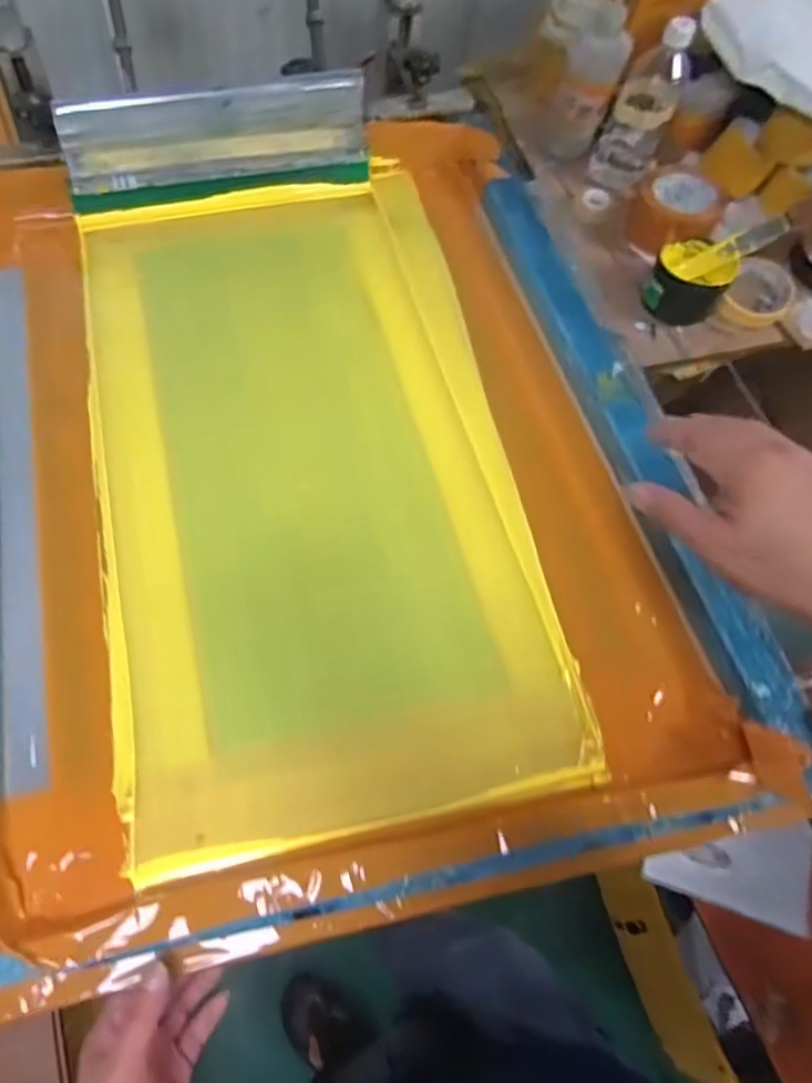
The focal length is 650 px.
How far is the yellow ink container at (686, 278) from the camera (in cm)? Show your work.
Opposite edges: (646, 282), (733, 282)
Actual span ≈ 10.8 cm
Span in pixels = 733 - 646 = 87 px
Distance = focal length * actual span / span in pixels = 650 * 10.8 / 87 = 80.7 cm
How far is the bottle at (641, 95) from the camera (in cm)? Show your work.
Opposite edges: (685, 15), (610, 196)
Actual span ≈ 25.1 cm
Span in pixels = sqrt((685 - 610)^2 + (196 - 15)^2) = 196 px
Distance = focal length * actual span / span in pixels = 650 * 25.1 / 196 = 83.2 cm
